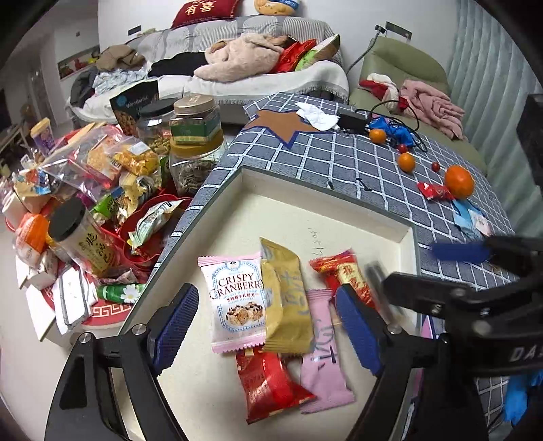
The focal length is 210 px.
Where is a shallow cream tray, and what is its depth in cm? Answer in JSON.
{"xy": [315, 221], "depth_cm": 22.1}
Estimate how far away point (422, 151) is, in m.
0.396
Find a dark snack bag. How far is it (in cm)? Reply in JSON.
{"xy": [129, 101], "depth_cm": 48.1}
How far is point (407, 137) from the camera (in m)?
0.358
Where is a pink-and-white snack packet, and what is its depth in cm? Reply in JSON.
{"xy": [234, 279], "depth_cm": 15.3}
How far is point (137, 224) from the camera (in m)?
0.328
